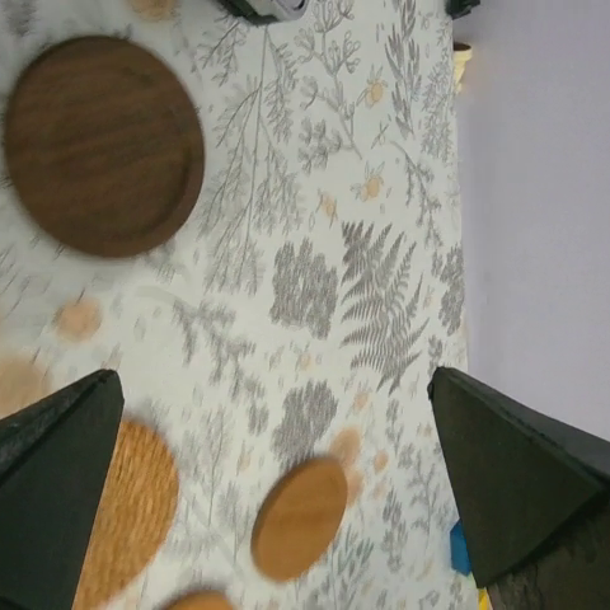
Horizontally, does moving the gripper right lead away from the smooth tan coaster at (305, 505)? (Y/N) N
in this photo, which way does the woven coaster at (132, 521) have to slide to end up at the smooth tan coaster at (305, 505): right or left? right
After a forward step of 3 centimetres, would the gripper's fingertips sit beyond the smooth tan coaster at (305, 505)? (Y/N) N
